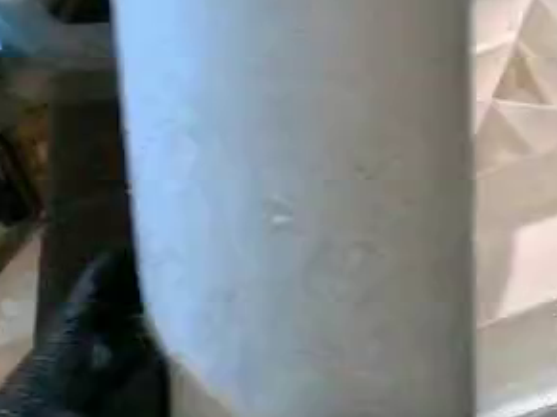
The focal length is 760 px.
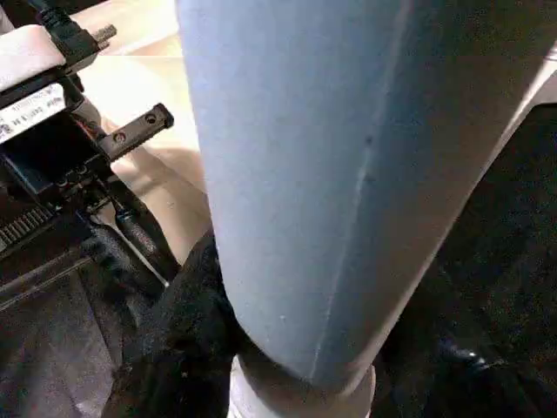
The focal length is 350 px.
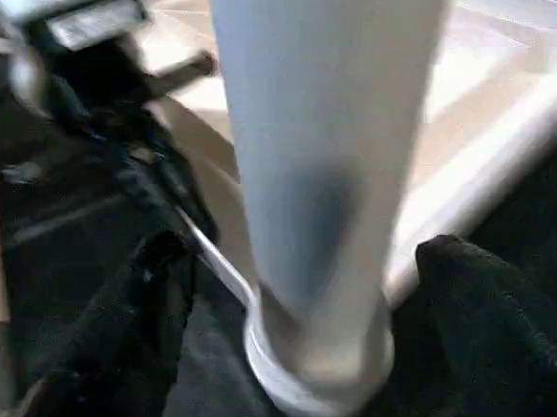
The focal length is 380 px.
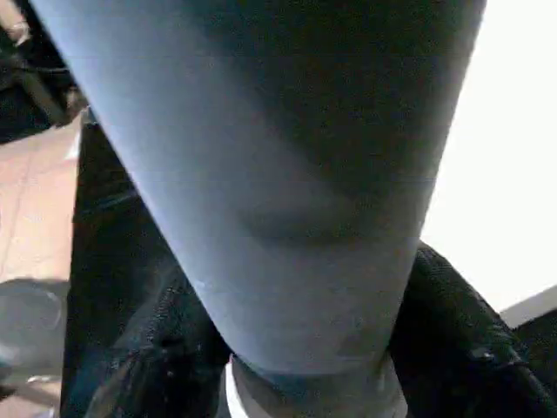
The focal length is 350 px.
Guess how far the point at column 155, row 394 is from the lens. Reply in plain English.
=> The point at column 155, row 394 sits about 0.060 m away.
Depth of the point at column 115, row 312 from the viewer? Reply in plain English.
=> The depth is 0.201 m.
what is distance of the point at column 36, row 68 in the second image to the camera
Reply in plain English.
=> It's roughly 0.137 m from the lens.
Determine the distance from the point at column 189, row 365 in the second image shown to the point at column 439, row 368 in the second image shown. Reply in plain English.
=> ~0.050 m
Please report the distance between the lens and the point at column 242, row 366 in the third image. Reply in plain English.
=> Somewhere near 0.199 m.
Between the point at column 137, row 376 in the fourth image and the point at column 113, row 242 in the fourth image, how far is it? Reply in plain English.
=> Roughly 0.191 m.
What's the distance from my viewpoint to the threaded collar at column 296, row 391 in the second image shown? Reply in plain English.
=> I'd estimate 0.085 m.
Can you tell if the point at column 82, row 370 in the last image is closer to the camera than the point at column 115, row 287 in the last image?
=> yes
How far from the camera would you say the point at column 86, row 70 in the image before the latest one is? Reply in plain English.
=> That's 0.176 m.
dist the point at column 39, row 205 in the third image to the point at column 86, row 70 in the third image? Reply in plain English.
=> ~0.141 m
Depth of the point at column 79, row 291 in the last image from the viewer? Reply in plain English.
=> The camera is 0.211 m from the point at column 79, row 291 in the last image.
